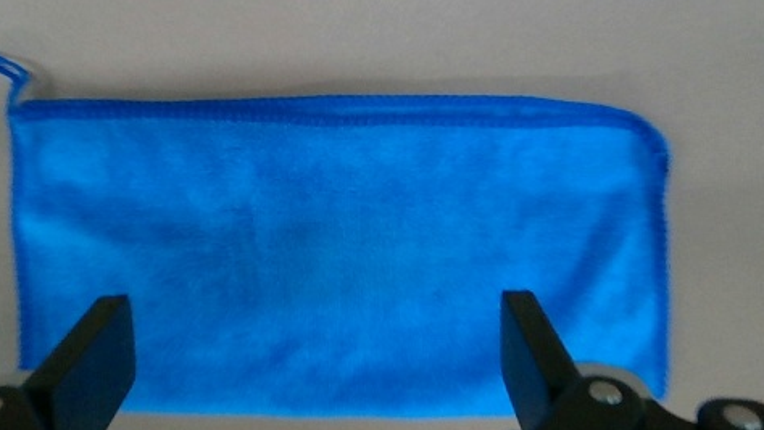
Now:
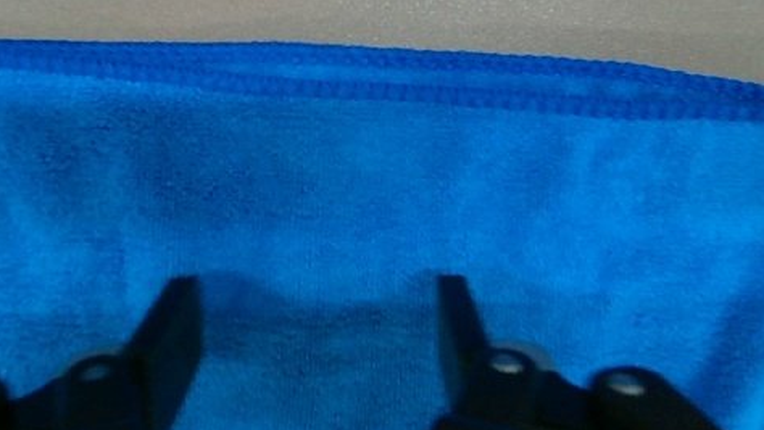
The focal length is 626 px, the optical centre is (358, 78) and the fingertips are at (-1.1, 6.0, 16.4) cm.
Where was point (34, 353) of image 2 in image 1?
[206, 272]
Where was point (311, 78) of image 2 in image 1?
[352, 114]
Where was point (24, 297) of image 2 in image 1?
[199, 242]
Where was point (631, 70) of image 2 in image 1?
[532, 100]
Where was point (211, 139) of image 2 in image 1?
[298, 151]
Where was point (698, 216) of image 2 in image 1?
[574, 180]
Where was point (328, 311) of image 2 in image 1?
[368, 242]
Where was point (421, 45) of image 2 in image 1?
[412, 92]
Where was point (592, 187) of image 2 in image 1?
[512, 167]
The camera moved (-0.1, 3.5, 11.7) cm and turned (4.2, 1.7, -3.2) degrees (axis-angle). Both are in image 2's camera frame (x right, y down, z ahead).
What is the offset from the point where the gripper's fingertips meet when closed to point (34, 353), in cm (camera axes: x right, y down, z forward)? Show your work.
Match in image 1: (206, 272)
Lens distortion: small
With the camera's turn undone = (206, 272) rotated by (-4.2, -1.7, 3.2) degrees = (170, 316)
Parallax in x = 170 - 34 = 136 px
Pixels from centre = 170 - 358 = -188 px
Depth = (focal length · move right - pixels from centre · move ahead) / parallax = (626 · (-0.1) - (-188) · 11.7) / 136 = (-62.6 - (-2199.6)) / 136 = 2137 / 136 = 15.7 cm
Right of the camera = (x - centre x) · depth / focal length = (34 - 358) · 15.7 / 626 = -8.1 cm
Down from the camera = (y - centre y) · depth / focal length = (353 - 78) · 15.7 / 626 = 6.9 cm
Offset = (right, down, depth) - fingertips = (-8.1, 6.9, 15.7) - (-1.1, 6.0, 16.4) = (-7.0, 0.9, -0.7) cm
Between the fingers? no
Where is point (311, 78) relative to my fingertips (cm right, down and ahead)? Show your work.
Match in image 1: (352, 114)
Lens distortion: small
With the camera's turn undone = (352, 114) rotated by (-4.2, -1.7, 3.2) degrees = (330, 159)
Parallax in y = 159 - 78 = 81 px
Pixels from centre = 159 - 78 = 81 px
Depth = (focal length · move down - pixels from centre · move ahead) / parallax = (626 · 3.5 - 81 · 11.7) / 81 = (2191 - 947.7) / 81 = 1243.3 / 81 = 15.3 cm
Right of the camera = (x - centre x) · depth / focal length = (311 - 358) · 15.3 / 626 = -1.1 cm
Down from the camera = (y - centre y) · depth / focal length = (78 - 78) · 15.3 / 626 = 0.0 cm
Offset = (right, down, depth) - fingertips = (-1.1, 0.0, 15.3) - (-1.1, 6.0, 16.4) = (0.0, -6.0, -1.1) cm
Between the fingers? no
